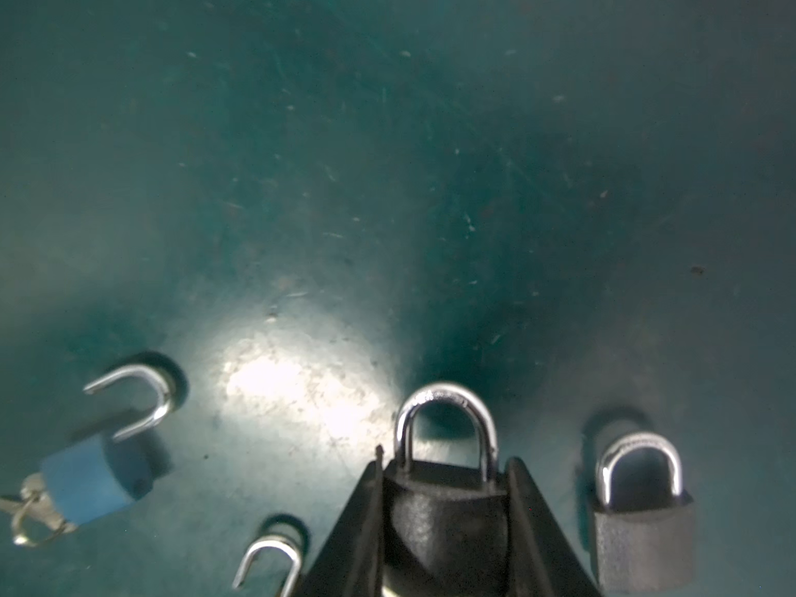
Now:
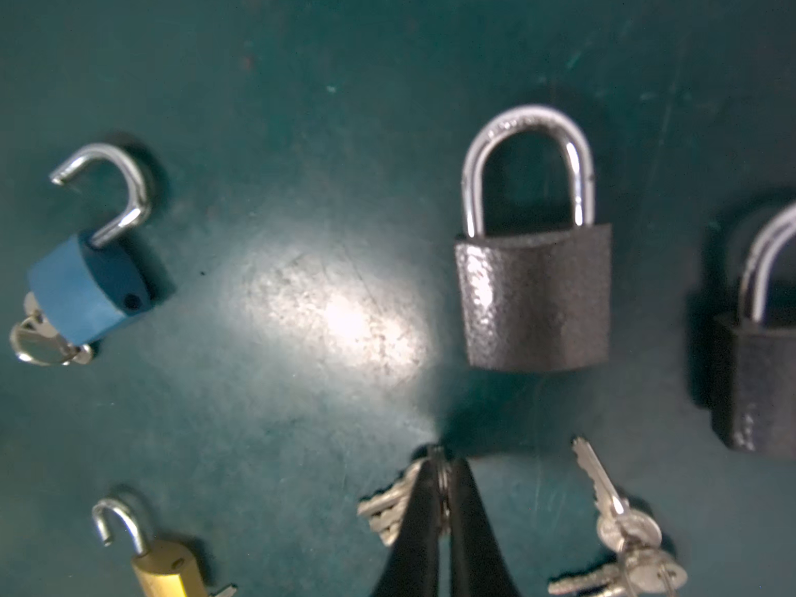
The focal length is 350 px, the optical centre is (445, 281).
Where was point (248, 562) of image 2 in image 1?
out of view
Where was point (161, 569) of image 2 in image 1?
out of view
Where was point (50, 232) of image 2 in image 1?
[62, 420]
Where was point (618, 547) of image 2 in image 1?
out of view
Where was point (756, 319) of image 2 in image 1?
[607, 503]
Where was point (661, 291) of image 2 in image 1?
[553, 476]
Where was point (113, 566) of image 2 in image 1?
out of view
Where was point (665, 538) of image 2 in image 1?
out of view
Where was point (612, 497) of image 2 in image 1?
out of view
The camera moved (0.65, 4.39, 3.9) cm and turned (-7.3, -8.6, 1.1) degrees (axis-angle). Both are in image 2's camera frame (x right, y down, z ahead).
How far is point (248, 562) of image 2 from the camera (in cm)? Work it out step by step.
Same point in image 1: out of view, so can't triangulate
Estimated depth ≈ 13.6 cm
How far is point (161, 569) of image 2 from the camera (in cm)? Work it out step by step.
Same point in image 1: out of view, so can't triangulate
Estimated depth ≈ 13.2 cm
